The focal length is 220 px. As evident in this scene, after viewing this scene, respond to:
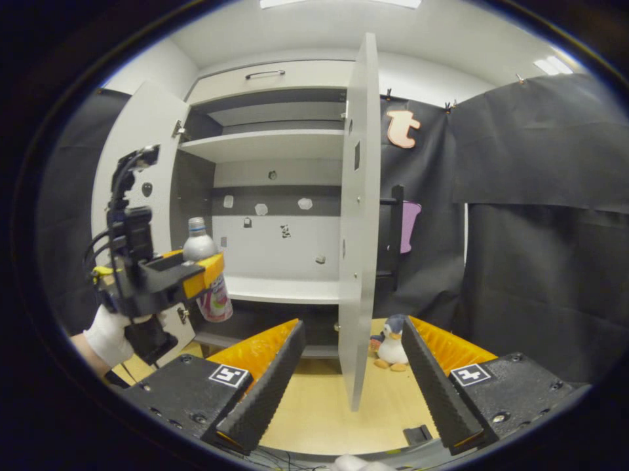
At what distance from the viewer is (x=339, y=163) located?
0.681 m

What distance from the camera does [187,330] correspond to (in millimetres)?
493

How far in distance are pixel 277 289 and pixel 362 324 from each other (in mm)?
360

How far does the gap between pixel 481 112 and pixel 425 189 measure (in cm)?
59.3

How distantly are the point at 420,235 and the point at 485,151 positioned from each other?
23.53 inches

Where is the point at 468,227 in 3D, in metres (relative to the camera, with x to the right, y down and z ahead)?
(0.767, -0.049, 0.854)

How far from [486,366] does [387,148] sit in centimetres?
107.6

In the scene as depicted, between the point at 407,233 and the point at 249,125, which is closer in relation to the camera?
the point at 249,125

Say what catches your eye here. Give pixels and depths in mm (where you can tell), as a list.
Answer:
- bottle (216, 305)
- small penguin toy (391, 340): 540 mm
- floor (322, 412)

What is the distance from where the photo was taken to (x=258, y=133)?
45.2cm

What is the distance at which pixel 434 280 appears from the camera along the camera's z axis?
0.994m

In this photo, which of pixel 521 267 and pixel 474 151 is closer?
pixel 521 267

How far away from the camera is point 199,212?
0.631 meters

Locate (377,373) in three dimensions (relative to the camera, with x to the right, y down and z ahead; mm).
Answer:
(183, 519, 528)

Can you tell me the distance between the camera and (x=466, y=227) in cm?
92.5

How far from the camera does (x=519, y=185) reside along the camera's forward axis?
0.496 metres

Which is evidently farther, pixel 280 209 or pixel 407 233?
pixel 407 233

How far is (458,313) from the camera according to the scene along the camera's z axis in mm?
902
